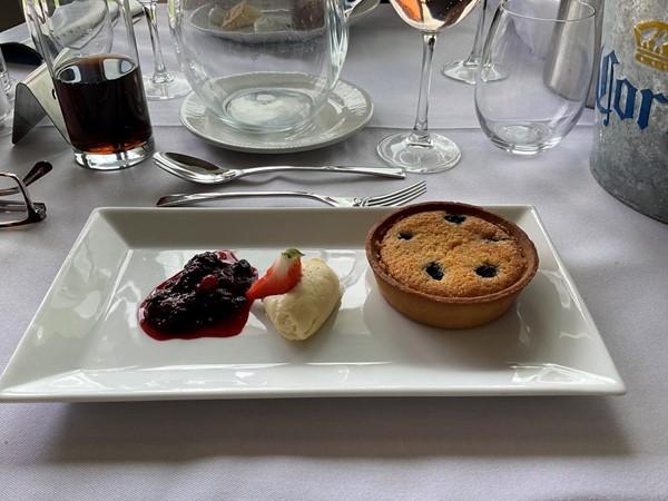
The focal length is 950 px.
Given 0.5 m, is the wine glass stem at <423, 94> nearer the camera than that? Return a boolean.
False
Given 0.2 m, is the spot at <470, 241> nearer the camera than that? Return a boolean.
False
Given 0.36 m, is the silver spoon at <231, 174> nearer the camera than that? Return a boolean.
False
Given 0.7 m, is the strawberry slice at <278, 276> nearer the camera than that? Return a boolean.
True
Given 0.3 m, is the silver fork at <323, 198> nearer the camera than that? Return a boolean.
False
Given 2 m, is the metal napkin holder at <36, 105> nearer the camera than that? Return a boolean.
True
